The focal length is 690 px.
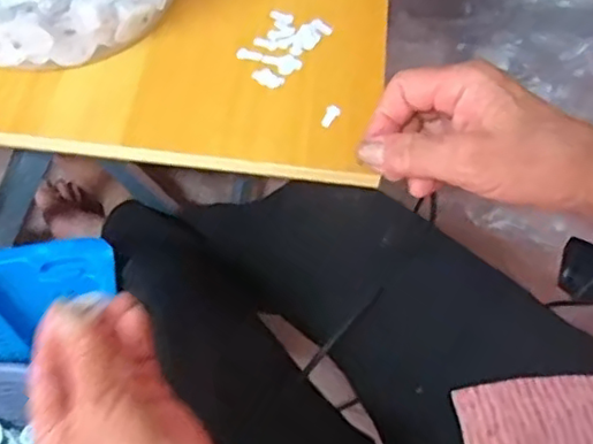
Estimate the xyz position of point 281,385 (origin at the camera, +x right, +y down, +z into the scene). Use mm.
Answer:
(-12, 120, 531)

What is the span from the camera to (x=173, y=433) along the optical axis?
1.215 ft

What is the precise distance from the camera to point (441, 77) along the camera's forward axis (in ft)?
1.163

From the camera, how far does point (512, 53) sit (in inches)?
38.76

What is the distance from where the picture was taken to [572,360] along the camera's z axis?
507 mm

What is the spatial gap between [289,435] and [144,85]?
262 mm

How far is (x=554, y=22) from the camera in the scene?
0.925 meters

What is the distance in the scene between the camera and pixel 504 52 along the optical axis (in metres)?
0.989

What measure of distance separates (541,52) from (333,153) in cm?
65.1

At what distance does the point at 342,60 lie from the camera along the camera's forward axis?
0.464 m

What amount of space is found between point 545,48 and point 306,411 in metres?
0.665

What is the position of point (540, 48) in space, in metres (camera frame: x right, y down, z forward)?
(0.339, -0.244, 0.960)

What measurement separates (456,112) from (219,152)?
0.489 ft

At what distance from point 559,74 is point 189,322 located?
2.212 ft

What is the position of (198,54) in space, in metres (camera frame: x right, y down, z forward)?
(-0.066, -0.114, 0.455)

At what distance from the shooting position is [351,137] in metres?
0.435

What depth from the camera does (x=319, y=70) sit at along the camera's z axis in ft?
1.495
